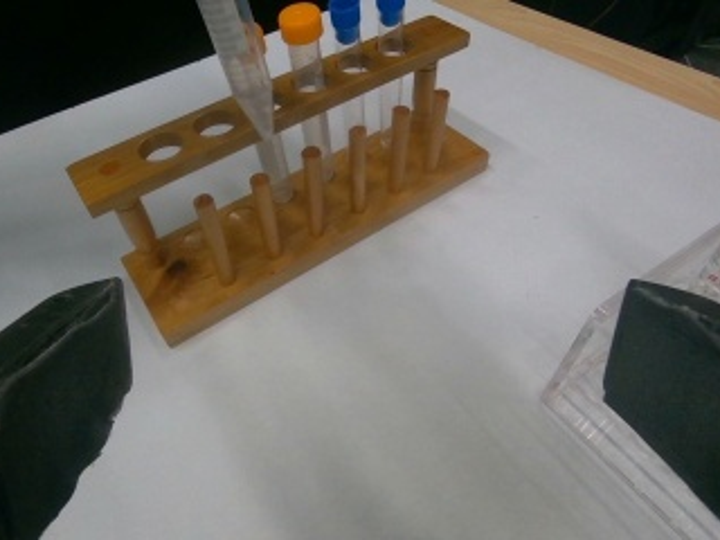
(1) Where along the depth axis is the spot at <100, 183>, counting from the camera? Reply in plain English.
Solution: The camera is 21.7 cm from the spot at <100, 183>.
(2) Where along the depth axis is the wooden rack near <212, 289>, counting from the camera? Reply in plain English.
Solution: The camera is 26.5 cm from the wooden rack near <212, 289>.
(3) Where along the depth axis is the orange-capped tube near <302, 43>, counting from the camera? Reply in plain English.
Solution: The camera is 23.5 cm from the orange-capped tube near <302, 43>.
(4) Where along the depth axis is the spot at <507, 142>, counting from the camera? Reply in plain English.
Solution: The camera is 37.0 cm from the spot at <507, 142>.
(5) Where along the depth axis is the spot at <646, 388>, counting from the camera? Reply in plain English.
Solution: The camera is 8.2 cm from the spot at <646, 388>.
(6) Where along the depth axis is the spot at <633, 253>, counting from the camera? Reply in plain English.
Solution: The camera is 29.9 cm from the spot at <633, 253>.
(7) The spot at <142, 244> or the spot at <327, 208>, which one's closer? Reply in plain English.
Solution: Going with the spot at <142, 244>.
(8) How far off is the spot at <282, 410> from whoever took this picture? Reply in plain English.
Solution: Somewhere near 23.7 cm.
